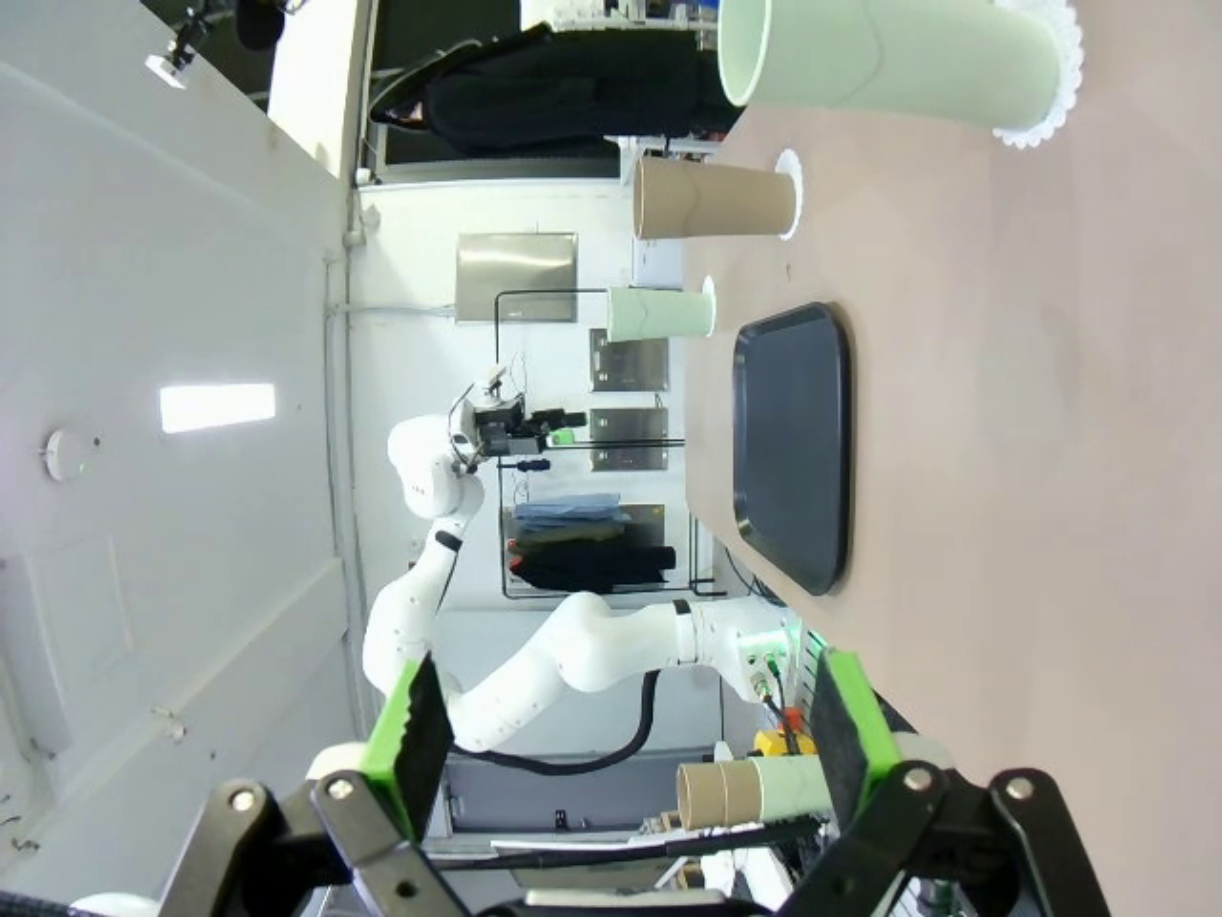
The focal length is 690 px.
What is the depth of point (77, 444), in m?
1.570
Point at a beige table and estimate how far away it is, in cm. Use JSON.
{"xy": [1030, 440], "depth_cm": 32.0}
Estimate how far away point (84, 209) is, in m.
1.533
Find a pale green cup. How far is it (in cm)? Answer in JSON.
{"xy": [888, 58], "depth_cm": 24.4}
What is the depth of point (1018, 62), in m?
0.245
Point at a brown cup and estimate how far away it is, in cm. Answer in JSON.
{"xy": [711, 199], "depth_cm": 63.0}
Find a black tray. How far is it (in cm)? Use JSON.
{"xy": [793, 444], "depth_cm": 68.4}
